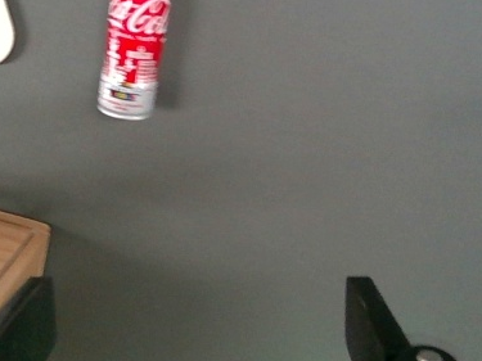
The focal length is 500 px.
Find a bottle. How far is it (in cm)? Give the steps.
Pixel: (138, 7)
Edges: (108, 8), (168, 17)
Span in pixels = sqrt((168 - 108)**2 + (17 - 8)**2) = 61 px
True span ~ 5.2 cm
Depth = focal length * true span / span in pixels = 500 * 5.2 / 61 = 42.6 cm
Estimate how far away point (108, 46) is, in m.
0.45
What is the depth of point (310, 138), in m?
0.51
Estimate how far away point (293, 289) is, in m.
0.57
